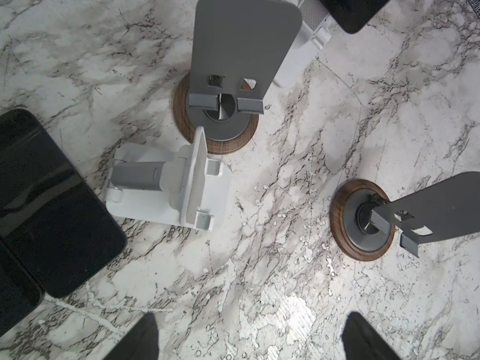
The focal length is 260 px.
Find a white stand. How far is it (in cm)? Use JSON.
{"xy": [166, 187], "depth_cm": 19.3}
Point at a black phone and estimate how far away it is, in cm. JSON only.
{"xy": [7, 165], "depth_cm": 21.9}
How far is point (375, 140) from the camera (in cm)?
35.6
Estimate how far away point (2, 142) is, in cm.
21.9
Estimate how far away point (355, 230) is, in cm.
31.2
